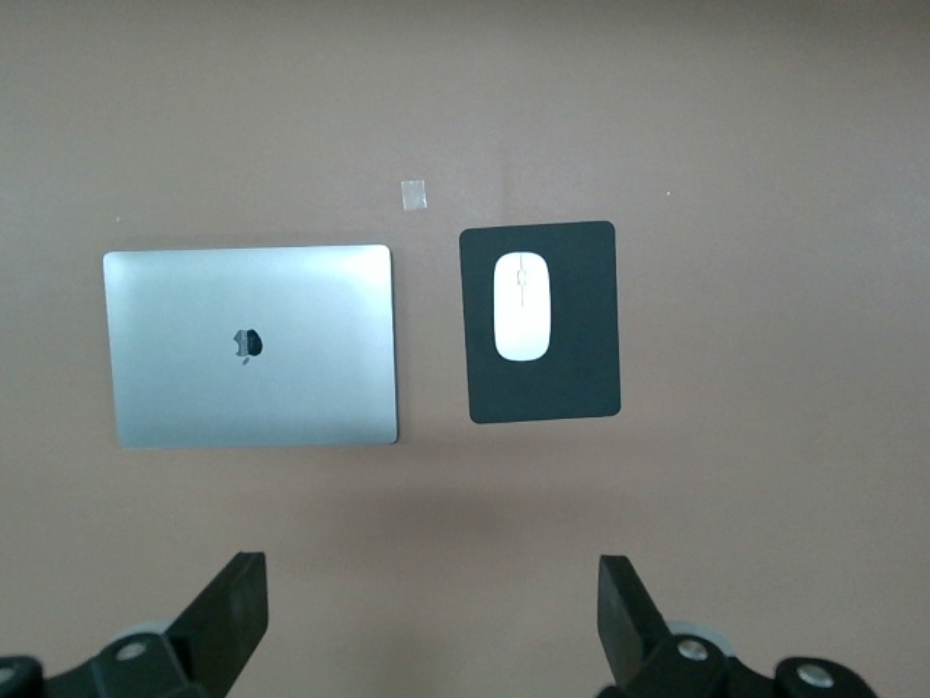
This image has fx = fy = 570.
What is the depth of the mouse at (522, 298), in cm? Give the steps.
Actual size ≈ 11.5 cm
Opposite edges: (522, 252), (522, 361)
Size in the image = 361 - 252 = 109 px
Distance from the camera = focal length × actual size / size in the image = 570 × 11.5 / 109 = 60.1 cm
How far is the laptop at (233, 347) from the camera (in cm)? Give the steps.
Actual size ≈ 30.0 cm
Opposite edges: (111, 351), (393, 343)
Size in the image = √((393 - 111)² + (351 - 343)²) = 282 px
Distance from the camera = focal length × actual size / size in the image = 570 × 30.0 / 282 = 60.6 cm
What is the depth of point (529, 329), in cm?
59.8
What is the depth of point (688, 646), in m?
0.103
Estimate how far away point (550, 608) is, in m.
0.630
